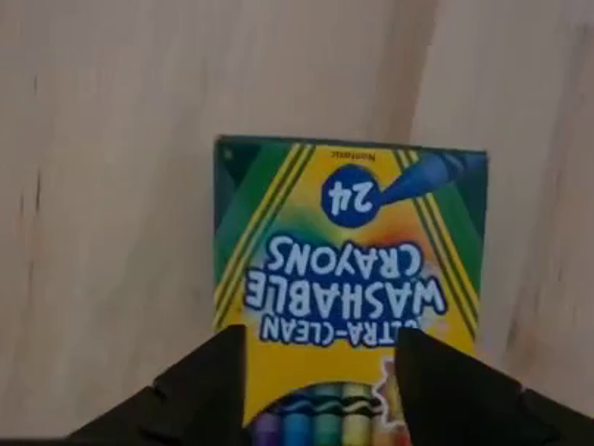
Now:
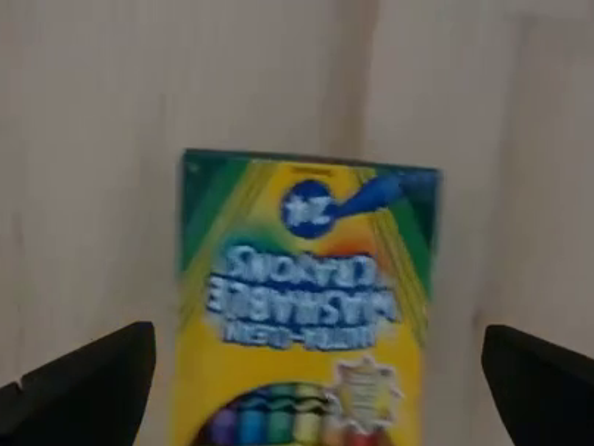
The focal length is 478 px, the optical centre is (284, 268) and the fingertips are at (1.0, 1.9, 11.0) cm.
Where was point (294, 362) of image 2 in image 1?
[339, 360]
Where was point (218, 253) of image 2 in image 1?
[255, 245]
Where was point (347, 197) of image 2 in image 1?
[391, 183]
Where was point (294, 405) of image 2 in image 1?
[341, 406]
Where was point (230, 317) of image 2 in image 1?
[269, 313]
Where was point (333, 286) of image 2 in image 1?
[377, 277]
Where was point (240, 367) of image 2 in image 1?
[281, 367]
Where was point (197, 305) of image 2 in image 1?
[234, 301]
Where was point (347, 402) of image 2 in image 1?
[395, 402]
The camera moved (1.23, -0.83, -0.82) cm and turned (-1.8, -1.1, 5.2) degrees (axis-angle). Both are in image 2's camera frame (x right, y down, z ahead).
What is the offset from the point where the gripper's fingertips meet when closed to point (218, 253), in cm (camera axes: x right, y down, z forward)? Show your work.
In image 1: (255, 245)
Lens distortion: small
Corrected for the turn = (255, 245) rotated by (1.8, 1.1, -5.2) degrees = (261, 232)
Parallax in x = 261 - 218 = 43 px
Pixels from centre = 261 - 284 = -23 px
Depth = (focal length * move right - pixels from centre * move ahead) / parallax = (478 * 1.23 - (-23) * (-0.82)) / 43 = (587.94 - 18.86) / 43 = 569.08 / 43 = 13.2 cm
Right of the camera = (x - centre x) * depth / focal length = (218 - 284) * 13.2 / 478 = -1.8 cm
Down from the camera = (y - centre y) * depth / focal length = (253 - 268) * 13.2 / 478 = -0.4 cm
From the fingertips = (right, down, depth) - fingertips = (-1.8, -0.4, 13.2) - (1.0, 1.9, 11.0) = (-2.8, -2.3, 2.2) cm
Would closing now pinch that exact spot? no
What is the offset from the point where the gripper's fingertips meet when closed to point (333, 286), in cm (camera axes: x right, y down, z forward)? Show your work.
In image 1: (377, 277)
Lens distortion: small
Corrected for the turn = (377, 277) rotated by (1.8, 1.1, -5.2) degrees = (386, 253)
Parallax in x = 386 - 333 = 53 px
Pixels from centre = 386 - 284 = 102 px
Depth = (focal length * move right - pixels from centre * move ahead) / parallax = (478 * 1.23 - 102 * (-0.82)) / 53 = (587.94 - (-83.64)) / 53 = 671.58 / 53 = 12.7 cm
Right of the camera = (x - centre x) * depth / focal length = (333 - 284) * 12.7 / 478 = 1.3 cm
Down from the camera = (y - centre y) * depth / focal length = (286 - 268) * 12.7 / 478 = 0.5 cm
From the fingertips = (right, down, depth) - fingertips = (1.3, 0.5, 12.7) - (1.0, 1.9, 11.0) = (0.3, -1.4, 1.7) cm
Would closing now pinch that exact spot? no
